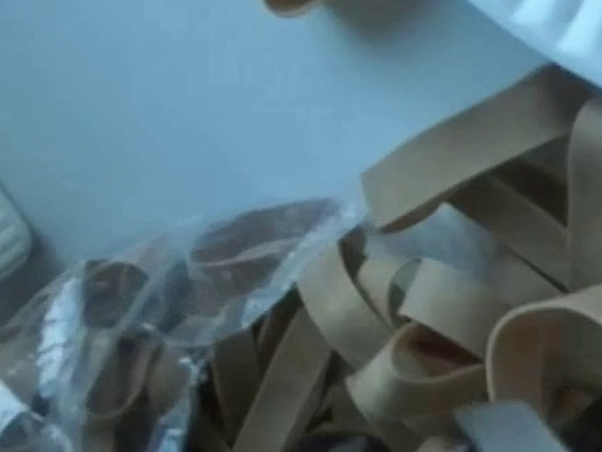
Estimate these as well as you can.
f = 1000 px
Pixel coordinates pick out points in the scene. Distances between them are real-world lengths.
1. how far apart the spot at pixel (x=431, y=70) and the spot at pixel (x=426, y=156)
2 centimeters
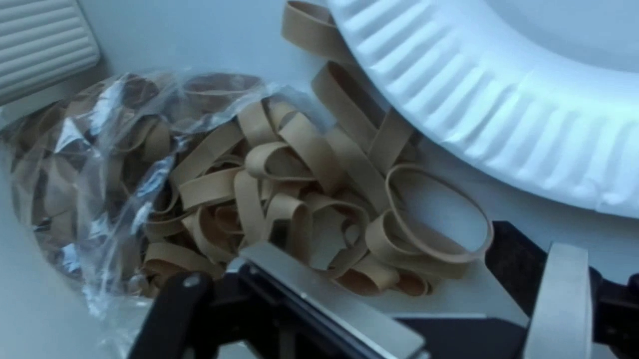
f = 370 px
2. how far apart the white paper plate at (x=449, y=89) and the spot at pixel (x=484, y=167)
3 centimeters
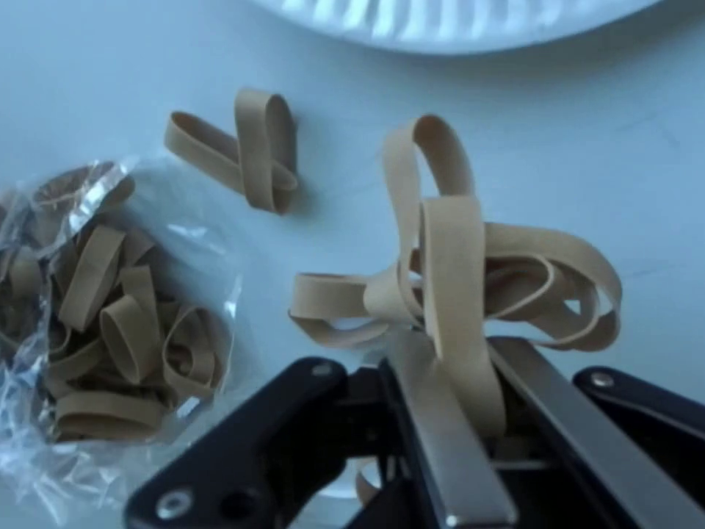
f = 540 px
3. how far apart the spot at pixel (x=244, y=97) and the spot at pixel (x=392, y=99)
5 centimeters
